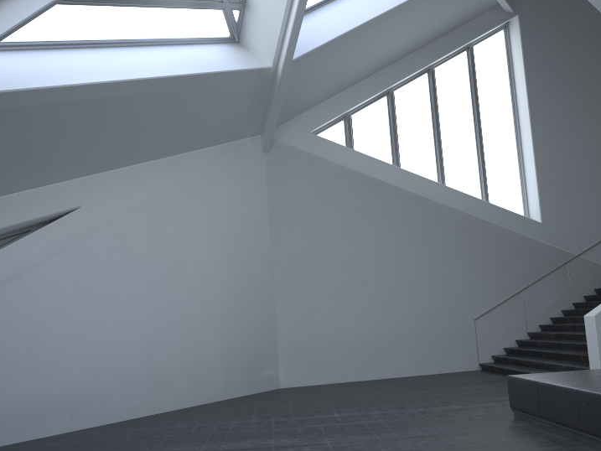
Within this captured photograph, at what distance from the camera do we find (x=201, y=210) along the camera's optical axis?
1533 centimetres

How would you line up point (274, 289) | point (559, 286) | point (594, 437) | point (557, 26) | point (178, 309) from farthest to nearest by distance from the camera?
point (557, 26) → point (559, 286) → point (274, 289) → point (178, 309) → point (594, 437)

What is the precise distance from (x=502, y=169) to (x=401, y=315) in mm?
5374

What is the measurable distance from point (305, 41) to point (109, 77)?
6121mm

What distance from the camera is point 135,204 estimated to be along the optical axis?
1359 cm

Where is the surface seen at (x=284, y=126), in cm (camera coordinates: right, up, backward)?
(-39, 242, -1813)

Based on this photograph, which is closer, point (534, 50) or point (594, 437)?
point (594, 437)

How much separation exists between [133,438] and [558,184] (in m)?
14.3

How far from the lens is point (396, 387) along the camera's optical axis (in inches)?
609

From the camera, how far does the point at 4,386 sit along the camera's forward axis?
10.6 metres

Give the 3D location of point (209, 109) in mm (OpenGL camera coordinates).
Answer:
(-1841, 2337, -14941)

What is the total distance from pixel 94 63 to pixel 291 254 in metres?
7.29

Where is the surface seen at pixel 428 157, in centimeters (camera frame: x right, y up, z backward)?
(343, 183, -1995)

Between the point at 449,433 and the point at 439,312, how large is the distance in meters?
9.81

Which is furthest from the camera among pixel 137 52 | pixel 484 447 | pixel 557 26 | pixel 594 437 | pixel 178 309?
pixel 557 26

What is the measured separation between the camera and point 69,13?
11.7 m

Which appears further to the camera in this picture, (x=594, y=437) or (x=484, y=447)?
(x=484, y=447)

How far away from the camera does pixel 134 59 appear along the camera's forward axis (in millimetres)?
12920

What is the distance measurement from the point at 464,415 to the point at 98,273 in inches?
250

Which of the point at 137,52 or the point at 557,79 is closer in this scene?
the point at 137,52

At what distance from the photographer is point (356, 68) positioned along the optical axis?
1839 centimetres

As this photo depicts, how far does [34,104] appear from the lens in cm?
1065

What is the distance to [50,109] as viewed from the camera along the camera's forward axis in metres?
11.0
